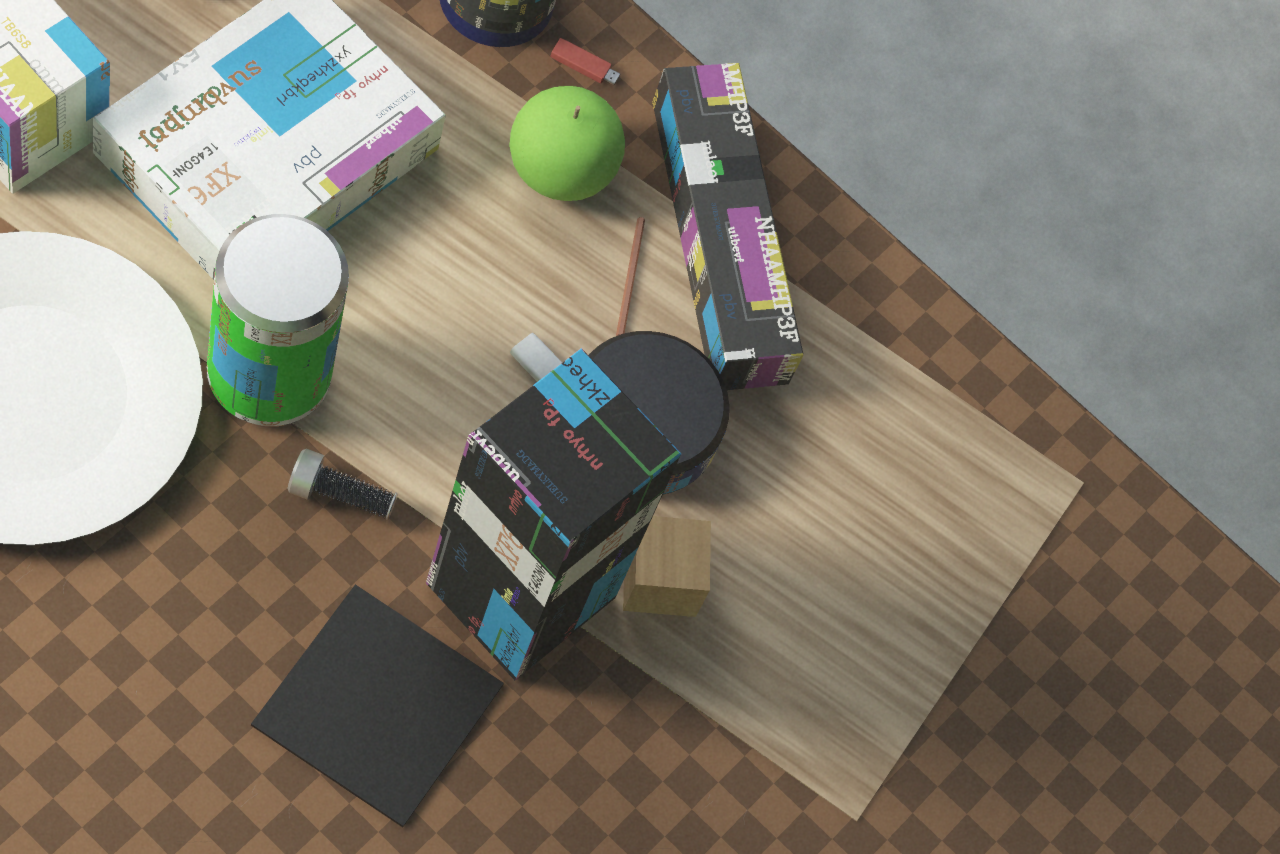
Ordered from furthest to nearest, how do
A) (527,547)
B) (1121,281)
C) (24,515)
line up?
1. (1121,281)
2. (24,515)
3. (527,547)

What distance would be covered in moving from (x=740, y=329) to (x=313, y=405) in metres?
0.23

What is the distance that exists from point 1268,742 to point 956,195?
3.314ft

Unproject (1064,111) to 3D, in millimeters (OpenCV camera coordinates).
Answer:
(372, -277, 2559)

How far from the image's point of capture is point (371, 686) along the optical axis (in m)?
1.49

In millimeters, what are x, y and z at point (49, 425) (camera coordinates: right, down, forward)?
(-307, -1, 1516)

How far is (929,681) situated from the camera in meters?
1.55

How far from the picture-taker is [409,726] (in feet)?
4.87

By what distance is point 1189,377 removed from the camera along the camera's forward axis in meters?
2.47

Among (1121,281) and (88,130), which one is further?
(1121,281)

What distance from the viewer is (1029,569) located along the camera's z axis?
1.58m

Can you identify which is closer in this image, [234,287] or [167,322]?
[234,287]

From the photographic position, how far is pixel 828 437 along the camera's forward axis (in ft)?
5.23

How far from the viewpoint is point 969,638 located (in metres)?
1.56

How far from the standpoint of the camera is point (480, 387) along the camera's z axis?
1571mm

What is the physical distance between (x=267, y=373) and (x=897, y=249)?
38.5 cm

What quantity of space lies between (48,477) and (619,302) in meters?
0.33
